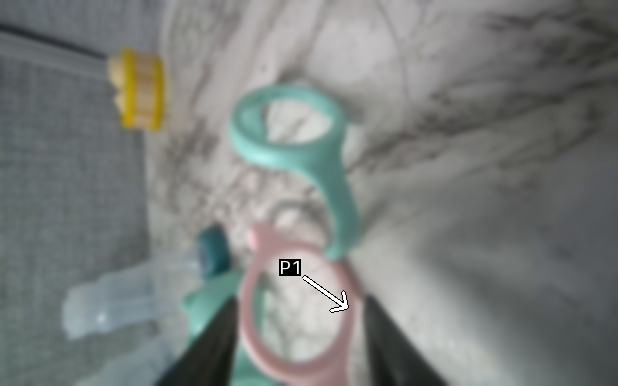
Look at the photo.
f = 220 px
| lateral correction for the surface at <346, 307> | Right. |
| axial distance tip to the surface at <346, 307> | 2.3 cm. |
